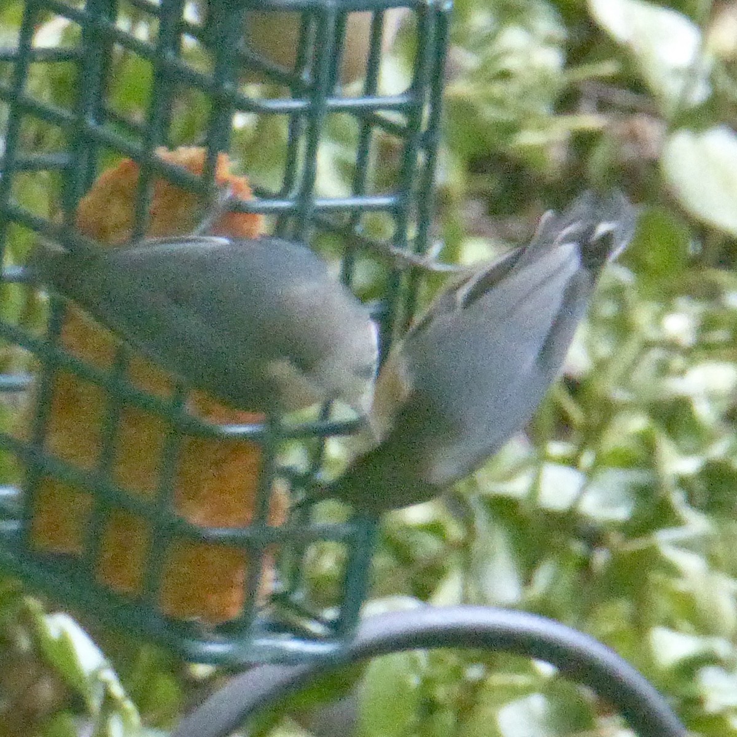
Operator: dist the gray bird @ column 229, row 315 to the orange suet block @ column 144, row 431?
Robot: Around 4.9 centimetres.
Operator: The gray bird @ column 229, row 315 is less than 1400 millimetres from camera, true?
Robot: yes
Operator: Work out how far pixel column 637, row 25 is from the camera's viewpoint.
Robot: I'd estimate 71.2 centimetres.
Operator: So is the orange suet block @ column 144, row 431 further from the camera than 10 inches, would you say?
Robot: yes
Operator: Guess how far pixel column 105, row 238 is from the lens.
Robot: Somewhere near 58.0 centimetres.
